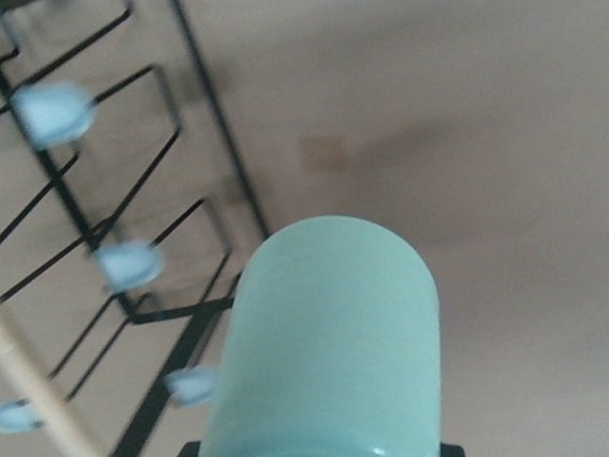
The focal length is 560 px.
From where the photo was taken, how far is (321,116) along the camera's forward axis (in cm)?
35.9

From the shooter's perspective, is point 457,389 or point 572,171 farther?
point 457,389

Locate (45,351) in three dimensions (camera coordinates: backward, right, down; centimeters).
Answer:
(-48.8, -21.6, 10.4)

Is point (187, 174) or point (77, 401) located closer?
point (187, 174)

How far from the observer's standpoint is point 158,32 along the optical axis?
13.86 inches

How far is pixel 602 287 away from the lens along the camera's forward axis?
1.245 ft

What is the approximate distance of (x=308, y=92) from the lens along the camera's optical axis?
0.354 metres

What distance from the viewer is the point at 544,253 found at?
0.375 m

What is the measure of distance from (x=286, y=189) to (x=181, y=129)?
0.077m

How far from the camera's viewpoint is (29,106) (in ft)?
0.741

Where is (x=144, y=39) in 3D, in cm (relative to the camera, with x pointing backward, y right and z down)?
(-35.5, -9.5, -11.2)

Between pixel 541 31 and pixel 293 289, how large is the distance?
0.247m

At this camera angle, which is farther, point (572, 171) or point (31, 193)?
point (31, 193)

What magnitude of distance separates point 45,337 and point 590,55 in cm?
45.4

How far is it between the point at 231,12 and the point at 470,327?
271mm

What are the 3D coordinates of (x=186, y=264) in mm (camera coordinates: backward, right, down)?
(-426, -86, 27)

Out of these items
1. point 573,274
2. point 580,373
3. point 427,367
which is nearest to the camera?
point 427,367

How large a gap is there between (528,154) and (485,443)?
0.261 m

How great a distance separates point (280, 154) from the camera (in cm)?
37.5

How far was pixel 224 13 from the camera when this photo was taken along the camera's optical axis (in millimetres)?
342

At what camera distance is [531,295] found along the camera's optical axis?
0.392 metres

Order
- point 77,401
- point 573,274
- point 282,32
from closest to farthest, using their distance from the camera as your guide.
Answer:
point 282,32, point 573,274, point 77,401

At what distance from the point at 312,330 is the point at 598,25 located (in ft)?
0.897
